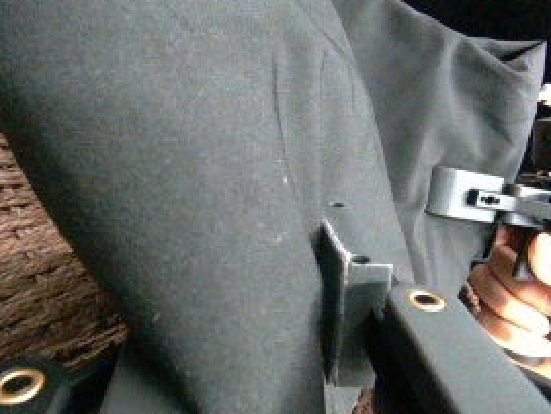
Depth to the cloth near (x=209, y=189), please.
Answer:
5.9 centimeters or so.
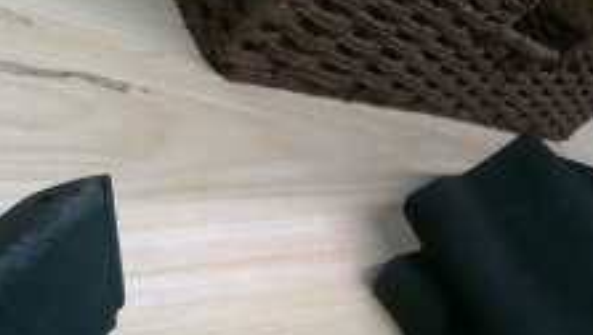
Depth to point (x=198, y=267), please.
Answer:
17.9 centimeters or so.
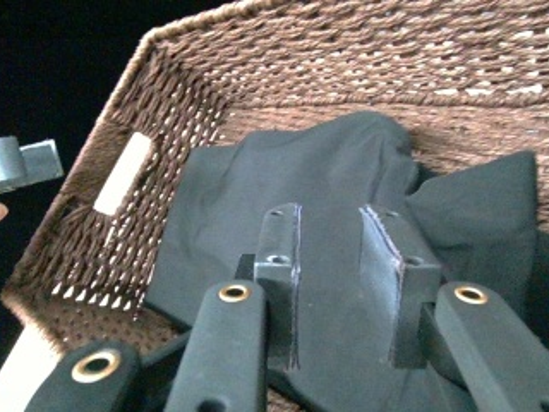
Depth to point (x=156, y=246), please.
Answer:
38.0 centimeters or so.
